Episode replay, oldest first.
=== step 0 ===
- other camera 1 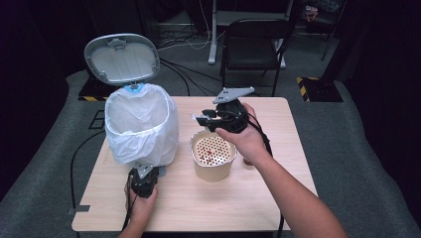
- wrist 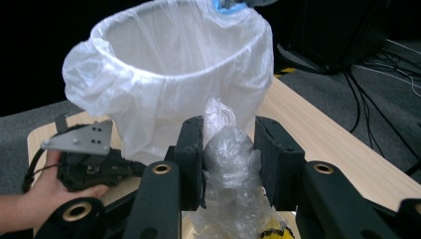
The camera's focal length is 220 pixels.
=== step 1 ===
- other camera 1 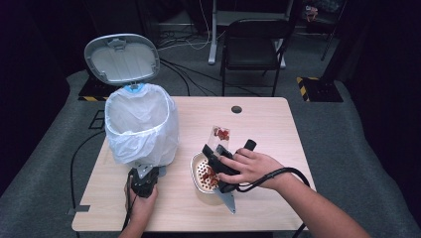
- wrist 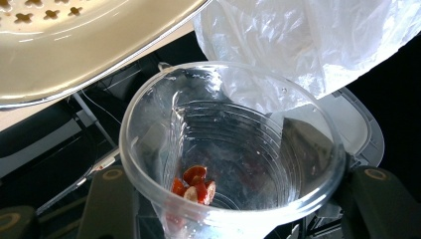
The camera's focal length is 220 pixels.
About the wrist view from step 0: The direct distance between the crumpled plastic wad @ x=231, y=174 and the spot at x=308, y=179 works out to 4 centimeters.
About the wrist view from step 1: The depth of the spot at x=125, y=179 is 7 centimeters.
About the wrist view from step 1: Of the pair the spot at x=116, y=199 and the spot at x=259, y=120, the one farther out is the spot at x=259, y=120.
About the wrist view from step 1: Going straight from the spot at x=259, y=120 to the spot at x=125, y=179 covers 10 centimeters.
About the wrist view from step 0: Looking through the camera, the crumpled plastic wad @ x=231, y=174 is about 9 centimeters away.
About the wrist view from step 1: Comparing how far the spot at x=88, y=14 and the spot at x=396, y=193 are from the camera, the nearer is the spot at x=396, y=193.
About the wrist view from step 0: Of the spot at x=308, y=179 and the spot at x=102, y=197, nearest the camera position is the spot at x=308, y=179.
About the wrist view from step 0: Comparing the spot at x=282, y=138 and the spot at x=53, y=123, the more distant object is the spot at x=53, y=123.
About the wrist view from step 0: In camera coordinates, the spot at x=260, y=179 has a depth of 9 centimeters.
